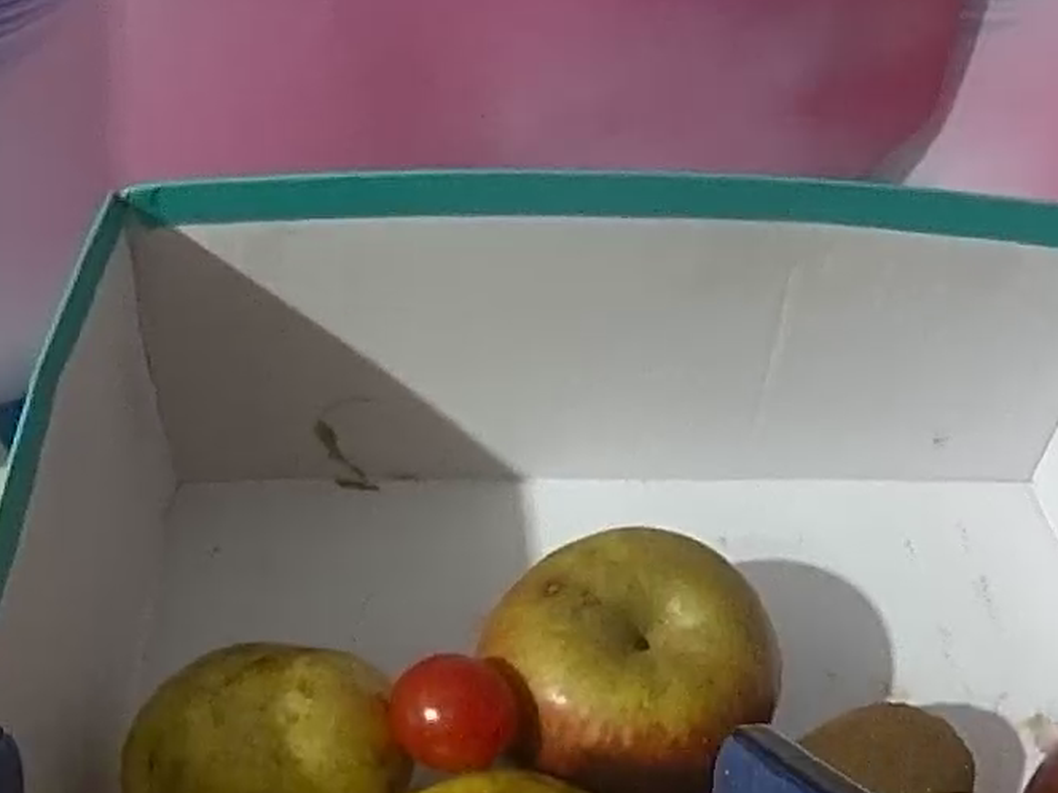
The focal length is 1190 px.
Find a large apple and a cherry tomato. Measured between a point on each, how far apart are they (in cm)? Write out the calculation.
Large apple: pixel (639, 647), depth ≈ 24.8 cm
Cherry tomato: pixel (453, 710), depth ≈ 23.6 cm
Gap in the image plane ≈ 4.2 cm
Depth gap = 24.8 - 23.6 = 1.2 cm
Straight-line distance = sqrt(gap in the image plane^2 + depth gap^2) = sqrt(4.2^2 + 1.2^2) = 4.4 cm
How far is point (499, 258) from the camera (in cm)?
29.3
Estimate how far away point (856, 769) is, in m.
0.239
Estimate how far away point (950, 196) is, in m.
0.273
